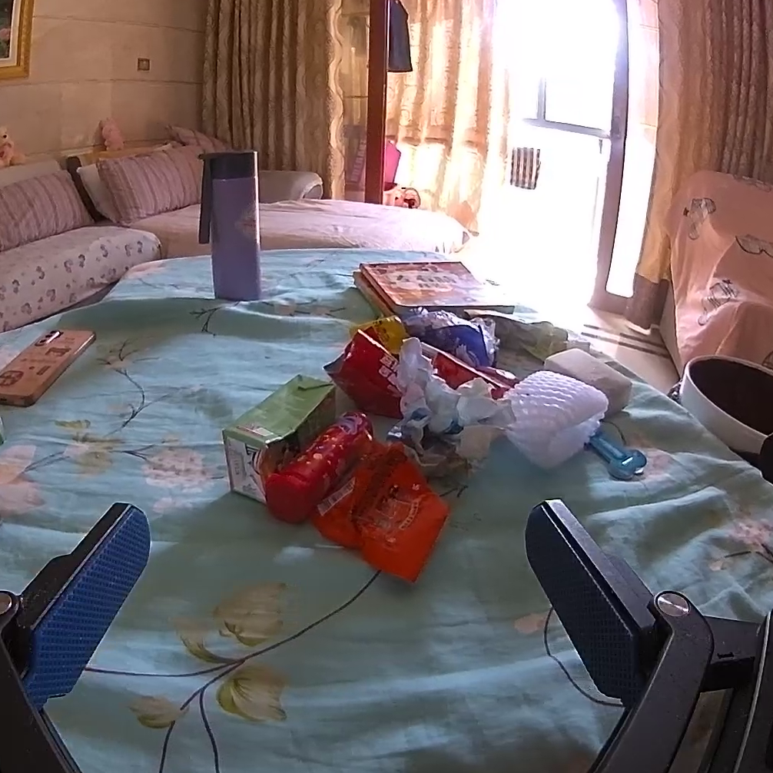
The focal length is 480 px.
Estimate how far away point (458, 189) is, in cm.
360.8
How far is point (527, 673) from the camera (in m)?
0.171
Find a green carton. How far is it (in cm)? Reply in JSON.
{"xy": [298, 412], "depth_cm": 30.2}
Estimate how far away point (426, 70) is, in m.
3.294
